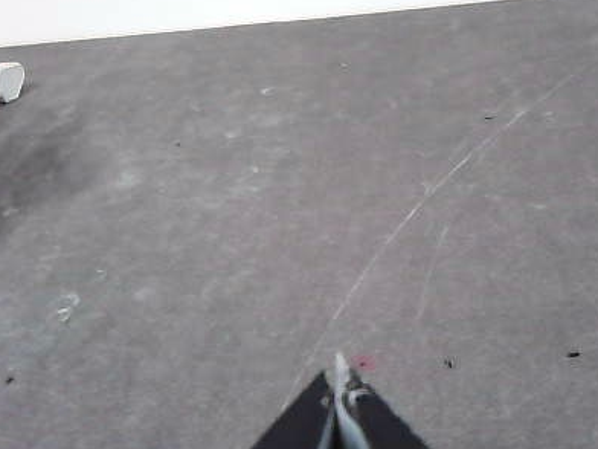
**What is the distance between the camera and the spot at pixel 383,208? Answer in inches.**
Looks like 15.8in.

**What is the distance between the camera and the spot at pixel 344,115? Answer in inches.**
Looks like 20.6in.

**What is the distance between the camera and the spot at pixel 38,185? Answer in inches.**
Looks like 19.1in.

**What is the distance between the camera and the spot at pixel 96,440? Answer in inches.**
Looks like 11.0in.

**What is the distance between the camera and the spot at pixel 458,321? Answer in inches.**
Looks like 12.2in.

